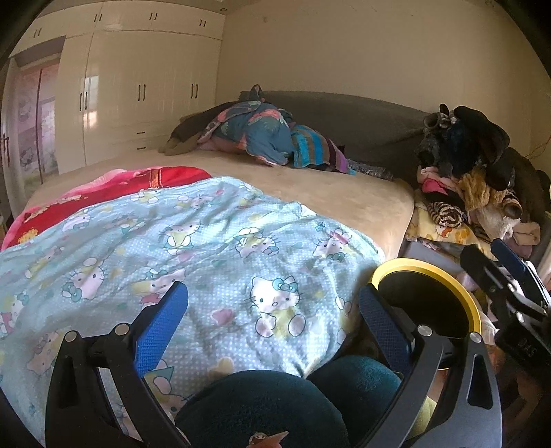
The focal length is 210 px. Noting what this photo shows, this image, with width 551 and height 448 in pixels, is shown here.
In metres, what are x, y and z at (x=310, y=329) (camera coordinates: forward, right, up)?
(0.273, 0.052, -0.147)

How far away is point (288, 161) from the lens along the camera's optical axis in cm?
125.8

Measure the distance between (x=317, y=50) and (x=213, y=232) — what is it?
2.235 metres

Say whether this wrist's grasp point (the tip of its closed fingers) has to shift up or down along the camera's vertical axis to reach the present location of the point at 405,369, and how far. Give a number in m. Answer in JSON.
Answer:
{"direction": "down", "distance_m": 0.021}

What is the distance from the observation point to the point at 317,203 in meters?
0.736

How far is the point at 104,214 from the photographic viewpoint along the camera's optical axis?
44.3 cm

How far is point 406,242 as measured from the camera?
95.4 centimetres

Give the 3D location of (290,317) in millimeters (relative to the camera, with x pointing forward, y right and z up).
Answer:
(292, 25, -134)

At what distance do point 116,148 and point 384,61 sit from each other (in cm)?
306.2

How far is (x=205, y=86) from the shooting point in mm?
2512

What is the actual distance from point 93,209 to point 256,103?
126.2cm

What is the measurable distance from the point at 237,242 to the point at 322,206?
1.235 ft

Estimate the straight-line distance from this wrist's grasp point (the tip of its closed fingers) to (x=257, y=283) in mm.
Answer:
211

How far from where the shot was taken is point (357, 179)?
1144 mm

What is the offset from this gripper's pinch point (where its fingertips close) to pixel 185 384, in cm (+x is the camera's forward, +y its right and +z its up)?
(3.7, -9.7, -13.8)

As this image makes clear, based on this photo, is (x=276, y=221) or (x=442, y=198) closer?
(x=276, y=221)

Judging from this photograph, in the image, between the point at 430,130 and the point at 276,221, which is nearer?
the point at 276,221

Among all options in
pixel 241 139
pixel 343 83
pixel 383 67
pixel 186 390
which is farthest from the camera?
pixel 343 83

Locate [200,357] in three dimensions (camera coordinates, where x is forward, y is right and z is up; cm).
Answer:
(19.9, -8.4, -15.0)

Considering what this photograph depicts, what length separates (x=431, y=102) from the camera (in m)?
1.140

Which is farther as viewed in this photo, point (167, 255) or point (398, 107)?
point (398, 107)

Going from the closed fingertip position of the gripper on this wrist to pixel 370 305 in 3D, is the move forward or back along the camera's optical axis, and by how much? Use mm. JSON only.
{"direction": "back", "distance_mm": 35}

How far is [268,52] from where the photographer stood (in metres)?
1.936

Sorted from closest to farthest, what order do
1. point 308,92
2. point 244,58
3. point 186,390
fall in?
point 186,390
point 308,92
point 244,58

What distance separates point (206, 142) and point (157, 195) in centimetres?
117.9

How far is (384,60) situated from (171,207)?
2.037m

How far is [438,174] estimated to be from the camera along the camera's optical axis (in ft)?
2.710
